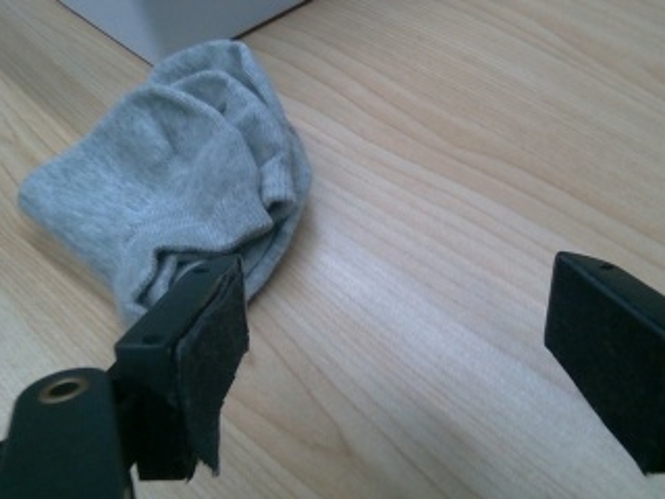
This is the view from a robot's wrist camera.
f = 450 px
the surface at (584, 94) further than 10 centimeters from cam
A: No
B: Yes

B

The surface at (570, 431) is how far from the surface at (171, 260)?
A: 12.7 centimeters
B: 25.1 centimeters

A

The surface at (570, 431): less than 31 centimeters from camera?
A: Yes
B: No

A

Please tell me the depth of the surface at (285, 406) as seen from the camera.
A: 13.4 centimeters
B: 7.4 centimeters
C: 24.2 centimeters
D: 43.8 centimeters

A

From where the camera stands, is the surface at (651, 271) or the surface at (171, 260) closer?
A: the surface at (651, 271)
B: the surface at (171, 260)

B

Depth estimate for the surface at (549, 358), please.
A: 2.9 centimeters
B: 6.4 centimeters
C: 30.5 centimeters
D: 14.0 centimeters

D

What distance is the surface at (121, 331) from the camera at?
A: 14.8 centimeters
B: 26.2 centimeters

A

